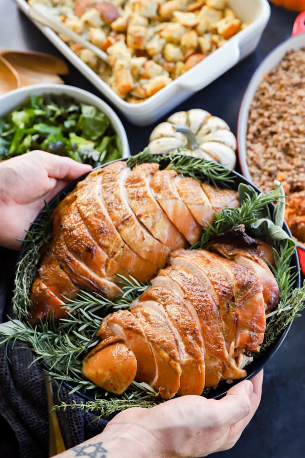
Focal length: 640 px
Checking: how far is the black serving dish rim @ <256, 359> from my camera right now? Give it in cm. No need to be exact. 60
depth check: the spot at pixel <111, 213> vs the white mini pumpkin @ <195, 137>, which is farther white mini pumpkin @ <195, 137>
Depth estimate for the thyme sprig @ <107, 405>, please. Give it in cm. No need to be exact. 56
Let me know the depth of the spot at pixel <195, 350>. Give it in cm. No need to be exact. 56
